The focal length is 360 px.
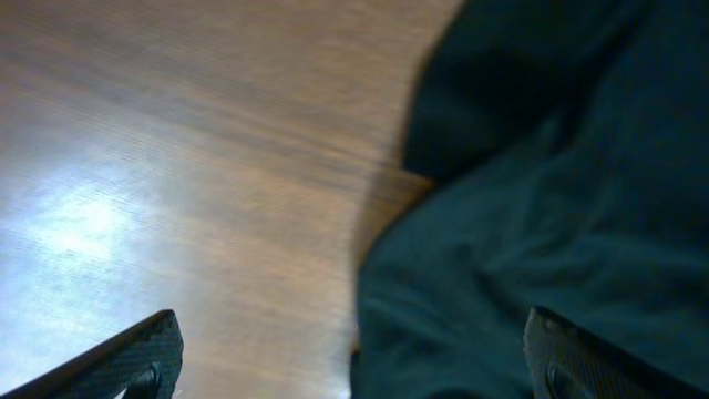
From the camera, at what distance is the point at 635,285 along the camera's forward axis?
238 millimetres

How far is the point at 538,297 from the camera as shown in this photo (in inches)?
9.58

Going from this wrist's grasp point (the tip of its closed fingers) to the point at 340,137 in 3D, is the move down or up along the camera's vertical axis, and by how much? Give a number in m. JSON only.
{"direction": "up", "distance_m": 0.069}

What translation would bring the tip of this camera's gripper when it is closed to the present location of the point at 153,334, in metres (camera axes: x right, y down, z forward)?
(-0.046, -0.003, -0.013)

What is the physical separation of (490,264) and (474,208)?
0.043 meters

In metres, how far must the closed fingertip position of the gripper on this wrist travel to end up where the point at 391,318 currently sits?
0.166

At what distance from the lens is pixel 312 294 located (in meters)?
0.248

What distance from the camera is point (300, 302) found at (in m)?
0.251

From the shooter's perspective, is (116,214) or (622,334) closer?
(116,214)

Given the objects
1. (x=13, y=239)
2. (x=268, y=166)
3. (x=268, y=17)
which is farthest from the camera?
(x=13, y=239)

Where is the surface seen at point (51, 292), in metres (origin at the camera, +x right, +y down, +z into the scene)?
(-0.216, 0.065, 0.252)

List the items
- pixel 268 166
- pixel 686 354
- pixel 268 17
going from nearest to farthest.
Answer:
1. pixel 268 17
2. pixel 268 166
3. pixel 686 354

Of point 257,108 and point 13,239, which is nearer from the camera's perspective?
point 257,108

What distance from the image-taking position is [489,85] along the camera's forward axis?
0.625 feet

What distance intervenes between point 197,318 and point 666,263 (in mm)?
320

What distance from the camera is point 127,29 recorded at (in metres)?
0.184

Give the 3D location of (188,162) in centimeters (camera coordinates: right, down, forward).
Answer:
(-9.9, -2.2, 21.2)

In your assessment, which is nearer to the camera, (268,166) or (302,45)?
(302,45)

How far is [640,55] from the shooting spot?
18.2 centimetres

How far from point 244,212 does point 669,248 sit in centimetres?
27.0

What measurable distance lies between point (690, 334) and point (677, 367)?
0.032 metres

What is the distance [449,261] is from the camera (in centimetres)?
23.2

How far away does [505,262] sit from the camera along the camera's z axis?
232 millimetres

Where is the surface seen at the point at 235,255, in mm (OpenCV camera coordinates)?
(-80, 36, 237)

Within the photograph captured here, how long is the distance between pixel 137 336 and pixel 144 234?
0.179 meters

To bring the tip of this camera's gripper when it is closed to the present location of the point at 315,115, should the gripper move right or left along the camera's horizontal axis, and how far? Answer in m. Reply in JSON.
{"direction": "left", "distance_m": 0.022}

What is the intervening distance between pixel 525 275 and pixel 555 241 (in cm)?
3.0
